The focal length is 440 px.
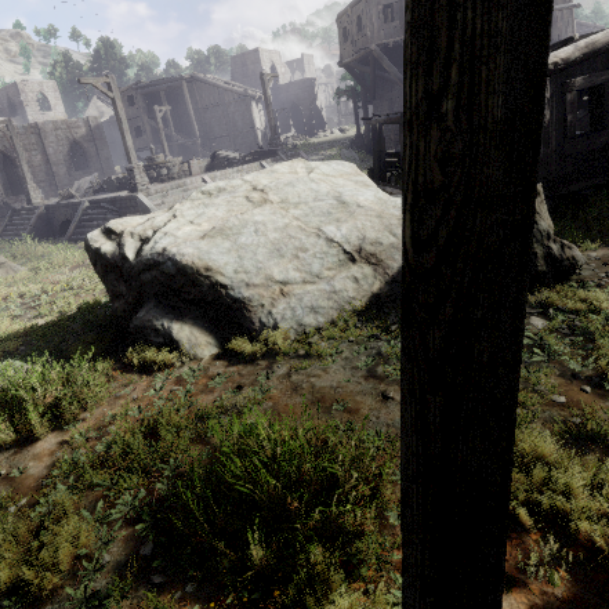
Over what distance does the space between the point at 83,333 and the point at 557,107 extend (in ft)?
34.6

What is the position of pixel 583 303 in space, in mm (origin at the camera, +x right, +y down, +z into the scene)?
(3486, -56, 5817)

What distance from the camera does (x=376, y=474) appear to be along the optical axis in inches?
155

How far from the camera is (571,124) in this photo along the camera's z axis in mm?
9253

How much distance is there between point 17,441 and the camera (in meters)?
5.11

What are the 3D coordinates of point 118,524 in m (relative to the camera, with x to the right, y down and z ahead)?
(-1.55, 1.78, 3.78)

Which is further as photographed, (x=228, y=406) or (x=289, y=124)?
(x=289, y=124)

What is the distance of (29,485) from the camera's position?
177 inches

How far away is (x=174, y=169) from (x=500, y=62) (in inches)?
903

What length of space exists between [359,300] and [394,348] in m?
1.47

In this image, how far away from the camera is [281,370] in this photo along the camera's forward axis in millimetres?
5751

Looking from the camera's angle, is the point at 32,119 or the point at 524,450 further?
the point at 32,119

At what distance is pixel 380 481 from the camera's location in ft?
11.9

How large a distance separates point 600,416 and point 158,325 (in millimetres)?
5354

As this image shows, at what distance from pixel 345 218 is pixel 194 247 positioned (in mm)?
2732

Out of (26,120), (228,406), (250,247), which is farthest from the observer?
(26,120)

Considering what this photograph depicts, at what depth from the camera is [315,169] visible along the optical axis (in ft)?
30.2

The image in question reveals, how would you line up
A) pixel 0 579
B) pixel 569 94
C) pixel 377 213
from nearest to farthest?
pixel 0 579, pixel 377 213, pixel 569 94

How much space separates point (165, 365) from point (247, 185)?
391 cm

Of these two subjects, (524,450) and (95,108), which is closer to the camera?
(524,450)

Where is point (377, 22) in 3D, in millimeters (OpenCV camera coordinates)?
(4185, -16285, 24089)

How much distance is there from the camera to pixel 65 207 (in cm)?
2021

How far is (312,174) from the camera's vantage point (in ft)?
29.3
